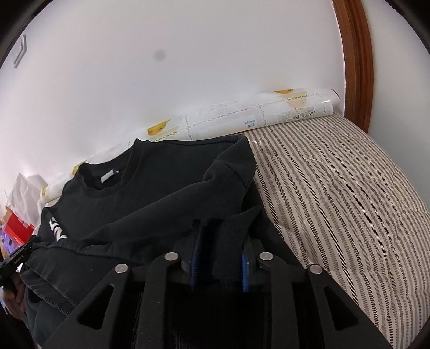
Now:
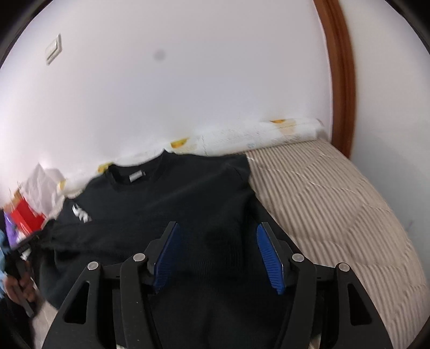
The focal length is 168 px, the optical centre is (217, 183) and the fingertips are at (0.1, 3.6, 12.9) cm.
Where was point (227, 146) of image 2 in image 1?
[218, 125]
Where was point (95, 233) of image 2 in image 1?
[60, 262]
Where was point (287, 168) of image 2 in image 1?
[304, 154]
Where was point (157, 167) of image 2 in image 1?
[128, 163]
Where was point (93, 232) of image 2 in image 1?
[59, 260]
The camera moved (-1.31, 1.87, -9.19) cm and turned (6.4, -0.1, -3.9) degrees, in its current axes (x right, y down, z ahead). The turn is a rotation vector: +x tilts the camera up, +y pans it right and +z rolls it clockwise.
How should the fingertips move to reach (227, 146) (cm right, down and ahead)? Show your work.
Match in image 1: (218, 125)
Lens distortion: small
Corrected for the turn = (218, 125) rotated by (-6.4, 0.1, 3.9) degrees = (221, 145)
Disparity in x = 221 - 227 = -6 px, too small to triangulate
Depth by eye ~ 36.5 cm
Right of the camera ~ 2.1 cm
Down from the camera ~ -8.2 cm
From the fingertips = (right, down, depth) - fingertips = (2.1, -8.2, 36.5) - (0.1, 3.6, 12.9) = (2.0, -11.8, 23.6) cm
Would the fingertips close on that exact spot? no
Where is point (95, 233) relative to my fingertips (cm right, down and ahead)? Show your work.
Match in image 1: (60, 262)
Lens distortion: too large to triangulate
Depth by eye ~ 22.4 cm
Right of the camera ~ -21.3 cm
Down from the camera ~ 8.8 cm
From the fingertips = (right, down, depth) - fingertips = (-21.3, 8.8, 22.4) - (0.1, 3.6, 12.9) = (-21.4, 5.2, 9.5) cm
Would the fingertips close on that exact spot? no
